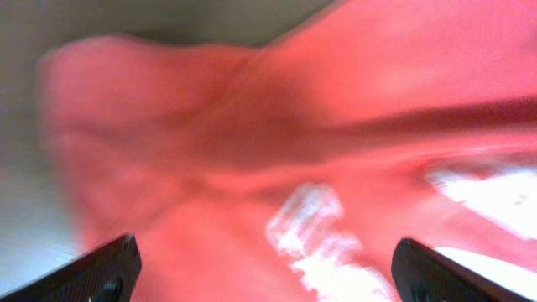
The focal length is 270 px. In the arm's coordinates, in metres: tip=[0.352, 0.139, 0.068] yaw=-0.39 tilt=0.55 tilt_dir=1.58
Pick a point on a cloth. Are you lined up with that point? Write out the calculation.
Cloth: pixel (341, 124)
Spot straight below the gripper: (295, 214)
Error right in the image ~ 0.029 m
Error up in the image ~ 0.056 m
Image right, in the arm's axes = (cos(yaw), sin(yaw)) = (cos(-0.39), sin(-0.39)) = (0.925, -0.380)
Image up, in the arm's axes = (-sin(yaw), cos(yaw)) = (0.380, 0.925)
Move = error right * image right + error up * image up = 0.029 * (0.925, -0.380) + 0.056 * (0.380, 0.925) = (0.048, 0.041) m
Goal = tip + move = (0.352, 0.139) + (0.048, 0.041) = (0.400, 0.180) m
Length of the move = sqrt(0.048**2 + 0.041**2) = 0.063 m
Lined up (within 0.02 m)? 0.063 >= 0.02, so no
